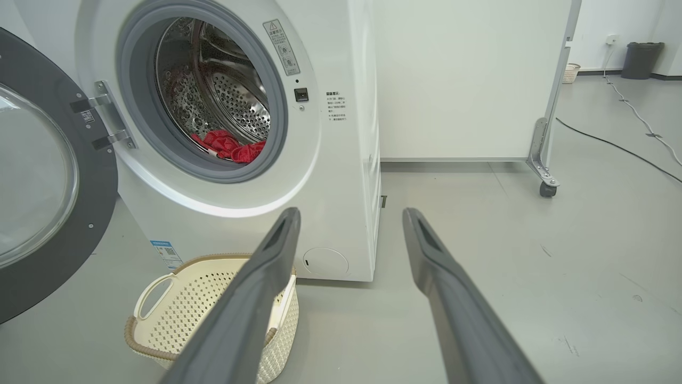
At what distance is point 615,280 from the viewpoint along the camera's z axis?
59.9cm

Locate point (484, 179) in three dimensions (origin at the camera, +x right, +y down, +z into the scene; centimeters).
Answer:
(57.8, -12.3, 105.1)

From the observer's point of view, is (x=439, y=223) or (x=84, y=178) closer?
(x=84, y=178)

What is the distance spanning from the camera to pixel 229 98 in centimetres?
83.2

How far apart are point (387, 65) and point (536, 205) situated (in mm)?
696

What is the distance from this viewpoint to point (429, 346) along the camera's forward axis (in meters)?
0.527

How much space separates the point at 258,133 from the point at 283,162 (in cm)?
41.6

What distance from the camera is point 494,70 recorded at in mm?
839

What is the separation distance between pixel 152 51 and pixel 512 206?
1.067m

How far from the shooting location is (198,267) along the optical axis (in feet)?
1.971

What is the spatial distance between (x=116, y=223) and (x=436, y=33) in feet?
4.552

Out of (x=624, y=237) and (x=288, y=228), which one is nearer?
(x=288, y=228)

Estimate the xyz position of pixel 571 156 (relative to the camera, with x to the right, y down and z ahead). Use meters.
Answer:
(1.018, -0.237, 1.123)

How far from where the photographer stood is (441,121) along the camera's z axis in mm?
971

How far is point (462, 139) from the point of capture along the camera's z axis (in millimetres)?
997

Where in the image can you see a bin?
(642, 58)

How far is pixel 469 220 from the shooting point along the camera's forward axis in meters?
0.849

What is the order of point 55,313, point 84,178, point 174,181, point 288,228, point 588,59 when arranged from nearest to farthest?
point 288,228, point 84,178, point 174,181, point 55,313, point 588,59
